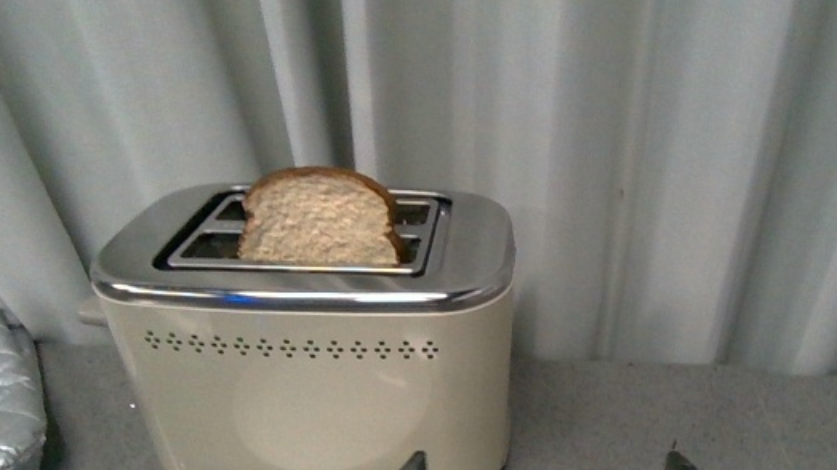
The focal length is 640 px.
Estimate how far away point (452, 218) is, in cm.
43.0
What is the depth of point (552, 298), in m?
0.596
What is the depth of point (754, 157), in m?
0.493
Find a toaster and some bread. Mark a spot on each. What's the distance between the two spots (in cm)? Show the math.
Toaster: at (290, 382), depth ≈ 37.9 cm
Bread: at (311, 215), depth ≈ 38.8 cm
Gap in the image plane ≈ 10.2 cm
Depth gap = 38.8 − 37.9 = 0.9 cm
Total distance = √(gap in the image plane² + depth gap²) = √(10.2² + 0.9²) = 10.2 cm
